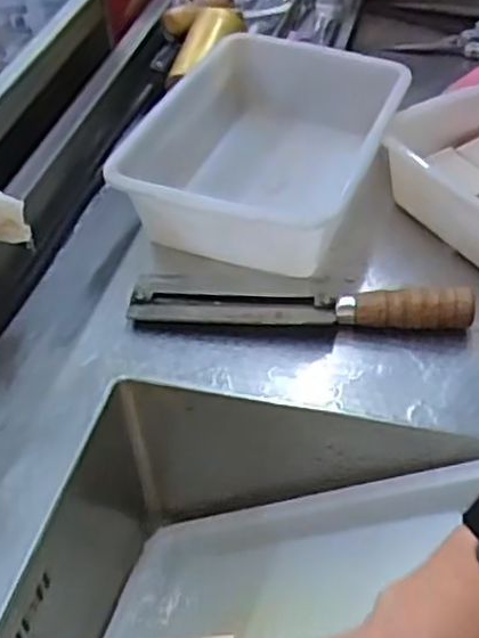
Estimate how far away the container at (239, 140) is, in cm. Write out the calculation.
Opposite edges: (308, 43), (200, 257)
Actual size ~ 21.7 cm
Size in pixels = sqrt((308 - 200)**2 + (257 - 43)**2) = 240 px
Focal length ~ 770 px
Distance = focal length * actual size / size in pixels = 770 * 21.7 / 240 = 69.6 cm
